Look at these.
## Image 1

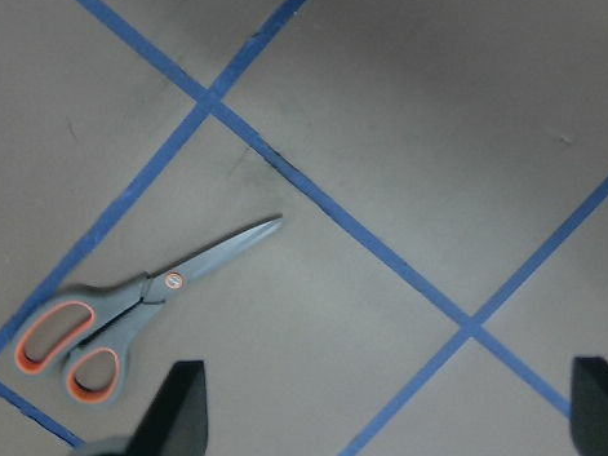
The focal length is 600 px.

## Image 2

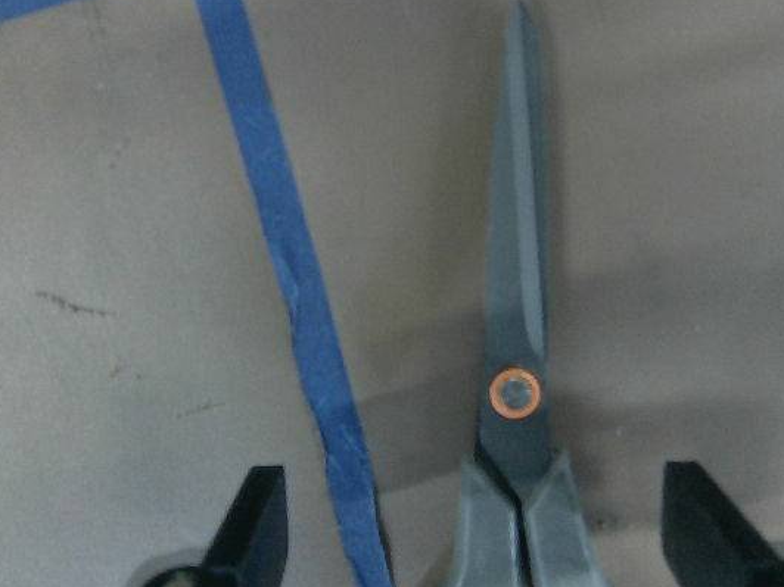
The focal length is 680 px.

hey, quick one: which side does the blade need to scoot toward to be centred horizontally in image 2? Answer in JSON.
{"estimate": "left"}
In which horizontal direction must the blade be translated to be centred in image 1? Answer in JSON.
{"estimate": "right"}
